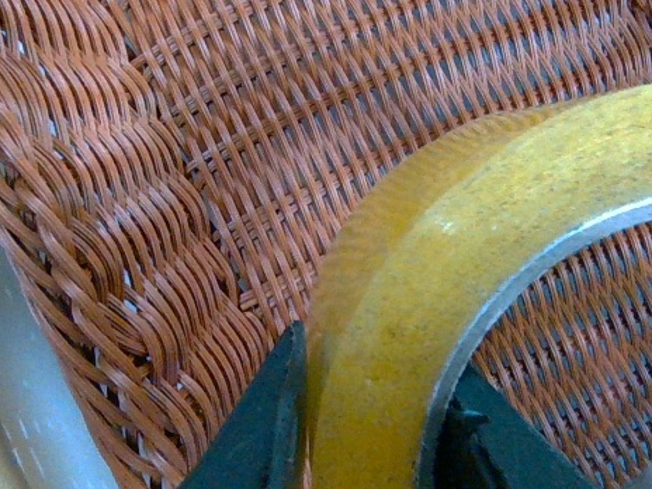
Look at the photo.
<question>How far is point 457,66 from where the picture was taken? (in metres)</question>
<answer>0.197</answer>
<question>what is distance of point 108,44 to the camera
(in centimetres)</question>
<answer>16.1</answer>
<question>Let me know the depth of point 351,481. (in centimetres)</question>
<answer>7.9</answer>
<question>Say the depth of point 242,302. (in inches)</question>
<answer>7.1</answer>
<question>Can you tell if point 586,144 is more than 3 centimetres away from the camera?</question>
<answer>yes</answer>
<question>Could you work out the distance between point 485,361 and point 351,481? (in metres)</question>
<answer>0.132</answer>
